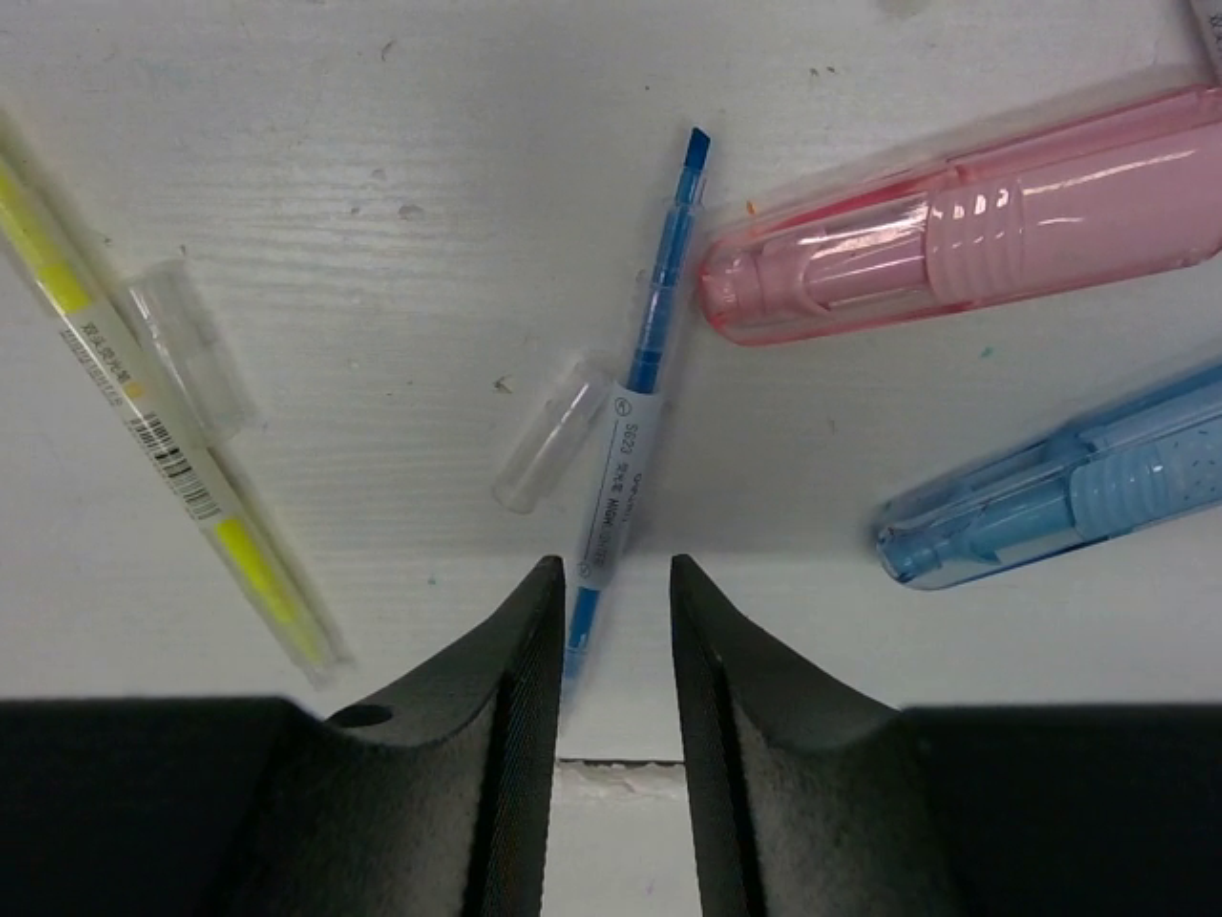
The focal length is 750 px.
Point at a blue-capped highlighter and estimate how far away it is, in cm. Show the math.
Pixel: (1131, 467)
Endpoints: (1042, 439), (1083, 544)
Size in pixels = sqrt((1083 - 1042)**2 + (544 - 439)**2) = 113 px
Physical size ~ 2.2 cm
Depth = focal length * physical size / size in pixels = 750 * 2.2 / 113 = 14.6 cm
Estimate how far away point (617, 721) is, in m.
0.197
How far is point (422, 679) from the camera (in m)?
0.089
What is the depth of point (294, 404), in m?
0.150
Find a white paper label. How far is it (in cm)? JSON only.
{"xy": [634, 411], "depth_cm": 14.7}
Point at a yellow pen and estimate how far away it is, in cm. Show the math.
Pixel: (96, 333)
Endpoints: (132, 435), (177, 403)
Size in pixels = sqrt((177 - 132)**2 + (435 - 403)**2) = 55 px
Physical size ~ 1.1 cm
Depth = focal length * physical size / size in pixels = 750 * 1.1 / 55 = 15.0 cm
